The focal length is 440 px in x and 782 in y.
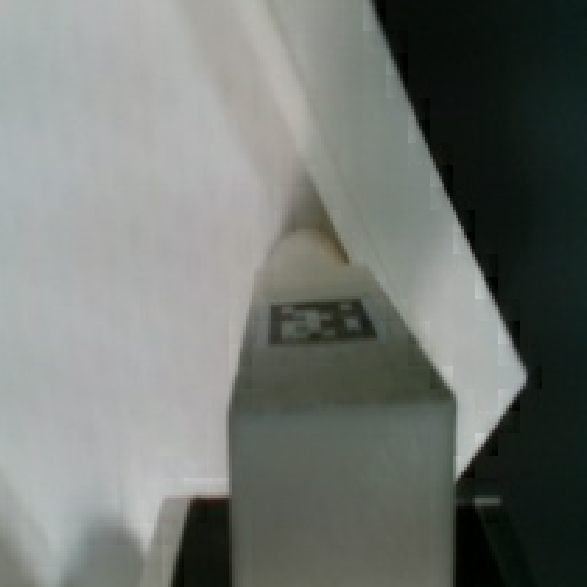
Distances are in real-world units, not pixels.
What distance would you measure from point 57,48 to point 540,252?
0.16 meters

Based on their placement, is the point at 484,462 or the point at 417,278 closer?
the point at 417,278

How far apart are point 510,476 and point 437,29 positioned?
0.10 meters

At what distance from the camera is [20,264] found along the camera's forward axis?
15.1 cm

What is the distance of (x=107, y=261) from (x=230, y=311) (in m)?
0.04

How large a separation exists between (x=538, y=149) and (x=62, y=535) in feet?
0.61

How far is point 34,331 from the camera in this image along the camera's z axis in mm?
154

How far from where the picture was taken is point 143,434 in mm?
160

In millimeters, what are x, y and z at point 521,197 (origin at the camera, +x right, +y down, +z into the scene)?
(77, -18, 148)

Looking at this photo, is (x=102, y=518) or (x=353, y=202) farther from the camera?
(x=102, y=518)

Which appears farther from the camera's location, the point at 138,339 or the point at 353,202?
the point at 138,339

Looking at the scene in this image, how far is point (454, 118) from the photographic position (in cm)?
14.5

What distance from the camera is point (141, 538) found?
16.6 cm

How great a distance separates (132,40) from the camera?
0.14m

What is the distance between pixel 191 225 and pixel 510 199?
0.11 metres

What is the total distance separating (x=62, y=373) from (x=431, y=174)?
129 mm

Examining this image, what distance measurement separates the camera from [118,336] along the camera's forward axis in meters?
0.15

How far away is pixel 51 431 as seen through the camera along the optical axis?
160 mm

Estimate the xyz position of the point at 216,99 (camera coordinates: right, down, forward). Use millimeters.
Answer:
(-25, -35, 143)

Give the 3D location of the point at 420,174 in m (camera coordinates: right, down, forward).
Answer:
(0.035, -0.018, 0.121)

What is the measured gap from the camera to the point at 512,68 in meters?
0.14
